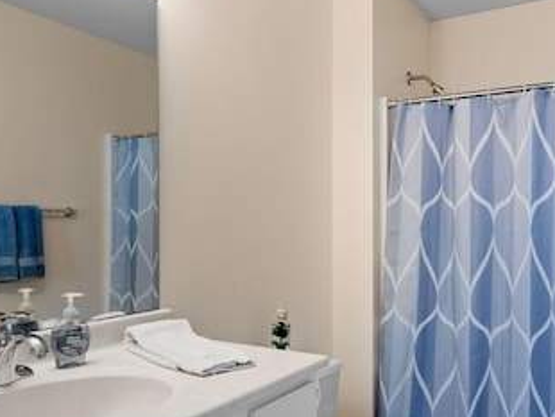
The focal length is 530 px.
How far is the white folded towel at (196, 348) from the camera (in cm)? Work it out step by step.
Edge pixels: (129, 326), (249, 367)
Real span ≈ 30.9 cm
Apparent span = √((249 - 129)² + (367 - 326)²) = 127 px
Distance from the camera = focal length · real span / apparent span = 530 · 30.9 / 127 = 129.0 cm
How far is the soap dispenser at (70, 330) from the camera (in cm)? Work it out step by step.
Edge pixels: (70, 292), (70, 367)
Real span ≈ 17.4 cm
Apparent span = 367 - 292 = 75 px
Distance from the camera = focal length · real span / apparent span = 530 · 17.4 / 75 = 123.0 cm
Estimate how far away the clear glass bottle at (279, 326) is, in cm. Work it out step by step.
Edge pixels: (281, 308), (280, 349)
Real span ≈ 14.4 cm
Apparent span = √((281 - 280)² + (349 - 308)²) = 41 px
Distance from the camera = focal length · real span / apparent span = 530 · 14.4 / 41 = 186.1 cm
